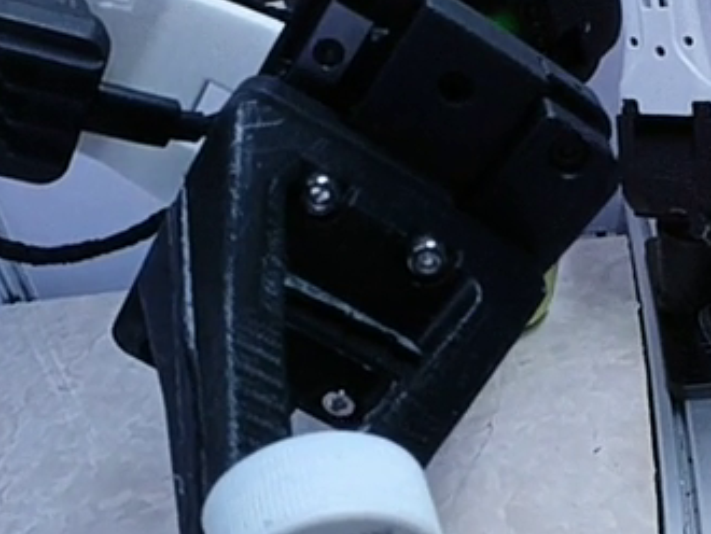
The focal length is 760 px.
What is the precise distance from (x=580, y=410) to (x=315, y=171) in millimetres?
361

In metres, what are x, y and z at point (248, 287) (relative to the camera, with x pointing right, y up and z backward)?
(-0.015, -0.003, -0.105)

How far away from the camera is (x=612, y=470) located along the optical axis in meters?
0.388

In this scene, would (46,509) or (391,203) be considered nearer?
(391,203)

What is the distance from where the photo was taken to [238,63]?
15.5cm

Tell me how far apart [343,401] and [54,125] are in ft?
0.249

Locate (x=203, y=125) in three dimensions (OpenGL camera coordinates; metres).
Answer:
(-0.031, 0.030, -0.155)

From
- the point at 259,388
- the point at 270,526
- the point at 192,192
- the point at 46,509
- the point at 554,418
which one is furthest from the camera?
the point at 46,509

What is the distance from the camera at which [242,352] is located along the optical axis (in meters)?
0.098

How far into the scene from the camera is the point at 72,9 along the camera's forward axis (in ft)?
0.426

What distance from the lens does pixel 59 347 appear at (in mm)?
697

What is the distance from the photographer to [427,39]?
0.129m

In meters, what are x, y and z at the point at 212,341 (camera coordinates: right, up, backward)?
(-0.019, -0.010, -0.100)

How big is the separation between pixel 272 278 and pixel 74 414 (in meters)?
0.528

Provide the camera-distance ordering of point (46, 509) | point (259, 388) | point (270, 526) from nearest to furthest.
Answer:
point (270, 526) < point (259, 388) < point (46, 509)

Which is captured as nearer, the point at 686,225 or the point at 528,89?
the point at 528,89

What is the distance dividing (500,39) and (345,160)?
0.037m

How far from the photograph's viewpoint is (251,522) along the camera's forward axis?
0.074m

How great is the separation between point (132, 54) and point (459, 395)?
0.315ft

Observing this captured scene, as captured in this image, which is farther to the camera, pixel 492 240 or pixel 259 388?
pixel 492 240

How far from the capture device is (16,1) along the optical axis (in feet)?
0.406

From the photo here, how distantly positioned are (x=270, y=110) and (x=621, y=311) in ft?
1.479

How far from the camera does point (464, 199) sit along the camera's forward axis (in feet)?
0.456
